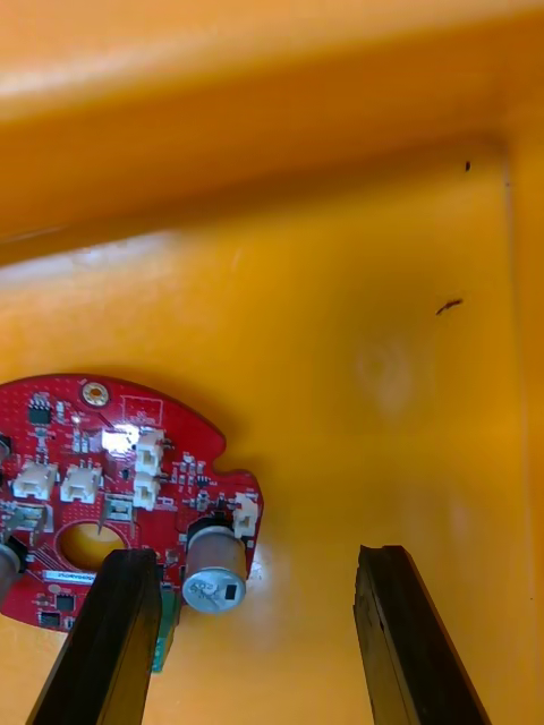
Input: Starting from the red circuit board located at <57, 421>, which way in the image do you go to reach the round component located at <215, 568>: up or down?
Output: down
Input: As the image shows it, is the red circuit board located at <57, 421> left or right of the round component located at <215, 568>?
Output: left
